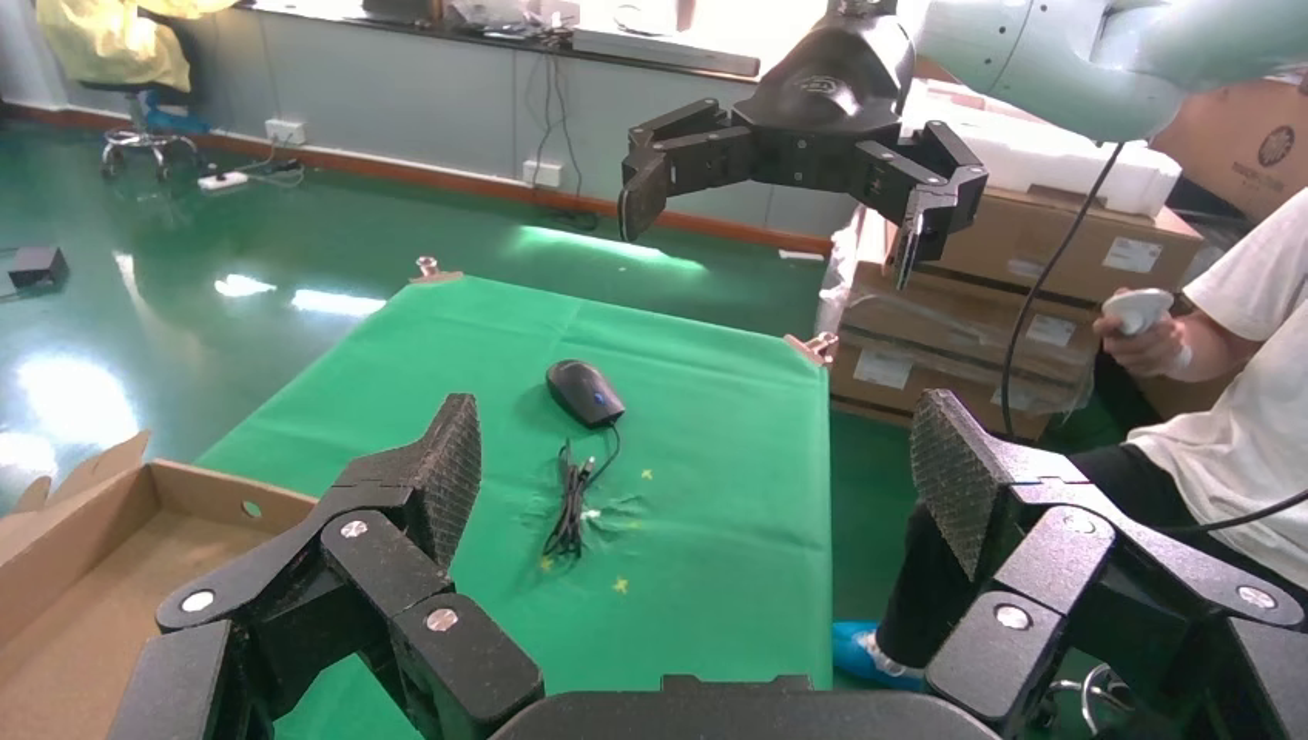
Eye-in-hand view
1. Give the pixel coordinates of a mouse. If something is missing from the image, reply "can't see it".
x=585, y=393
